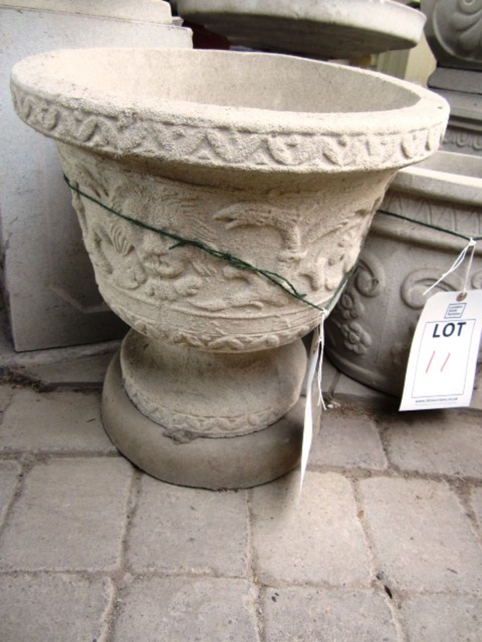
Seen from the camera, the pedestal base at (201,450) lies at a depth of 1.082 meters.
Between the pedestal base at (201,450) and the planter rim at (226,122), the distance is 0.450 meters.
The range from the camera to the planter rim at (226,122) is 0.785 meters.
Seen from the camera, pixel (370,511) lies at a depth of 1.091 meters.
